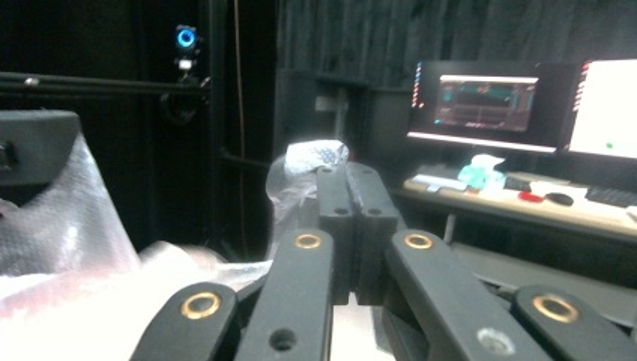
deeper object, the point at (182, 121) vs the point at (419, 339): the point at (182, 121)
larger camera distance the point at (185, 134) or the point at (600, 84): the point at (185, 134)
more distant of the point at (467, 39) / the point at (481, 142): the point at (467, 39)
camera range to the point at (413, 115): 5ft
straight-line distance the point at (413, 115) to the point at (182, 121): 3ft
